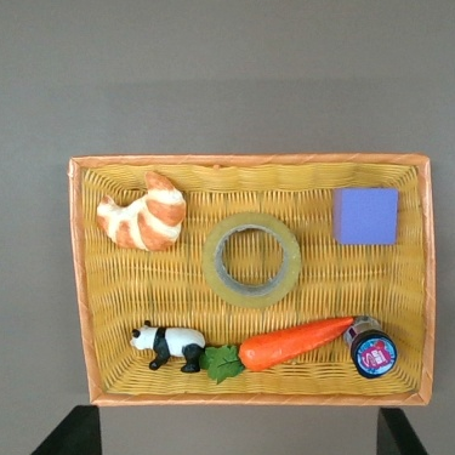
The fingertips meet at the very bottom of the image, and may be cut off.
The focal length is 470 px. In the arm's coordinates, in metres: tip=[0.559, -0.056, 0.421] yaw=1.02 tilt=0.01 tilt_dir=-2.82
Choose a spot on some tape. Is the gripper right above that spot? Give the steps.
Tape: pixel (244, 295)
Going straight down, the gripper lands at: (263, 280)
Offset right in the picture: about -0.021 m
Offset up in the picture: about -0.011 m
Picture right, in the arm's axes = (cos(yaw), sin(yaw)) = (cos(1.02), sin(1.02)) = (0.523, 0.852)
Picture up, in the arm's axes = (-sin(yaw), cos(yaw)) = (-0.852, 0.523)
Move = offset right * picture right + offset up * picture up = -0.021 * (0.523, 0.852) + (-0.011) * (-0.852, 0.523) = (-0.002, -0.024) m
Goal = tip + move = (0.559, -0.056) + (-0.002, -0.024) = (0.557, -0.080) m
Length of the move = sqrt((-0.002)^2 + (-0.024)^2) = 0.024 m
Lined up (within 0.02 m)? 0.024 >= 0.02, so no
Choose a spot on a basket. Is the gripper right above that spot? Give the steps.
Basket: pixel (128, 288)
Going straight down, the gripper lands at: (263, 280)
Offset right in the picture: about -0.168 m
Offset up in the picture: about -0.006 m
Picture right, in the arm's axes = (cos(yaw), sin(yaw)) = (cos(1.02), sin(1.02)) = (0.523, 0.852)
Picture up, in the arm's axes = (-sin(yaw), cos(yaw)) = (-0.852, 0.523)
Move = offset right * picture right + offset up * picture up = -0.168 * (0.523, 0.852) + (-0.006) * (-0.852, 0.523) = (-0.083, -0.146) m
Goal = tip + move = (0.559, -0.056) + (-0.083, -0.146) = (0.476, -0.202) m
Length of the move = sqrt((-0.083)^2 + (-0.146)^2) = 0.168 m
Lined up (within 0.02 m)? 0.168 >= 0.02, so no
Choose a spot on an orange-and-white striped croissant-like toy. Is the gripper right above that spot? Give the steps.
Orange-and-white striped croissant-like toy: pixel (147, 225)
Going straight down, the gripper lands at: (263, 280)
Offset right in the picture: about -0.127 m
Offset up in the picture: about 0.072 m
Picture right, in the arm's axes = (cos(yaw), sin(yaw)) = (cos(1.02), sin(1.02)) = (0.523, 0.852)
Picture up, in the arm's axes = (-sin(yaw), cos(yaw)) = (-0.852, 0.523)
Move = offset right * picture right + offset up * picture up = -0.127 * (0.523, 0.852) + 0.072 * (-0.852, 0.523) = (-0.128, -0.071) m
Goal = tip + move = (0.559, -0.056) + (-0.128, -0.071) = (0.431, -0.127) m
Length of the move = sqrt((-0.128)^2 + (-0.071)^2) = 0.146 m
Lined up (within 0.02 m)? 0.146 >= 0.02, so no
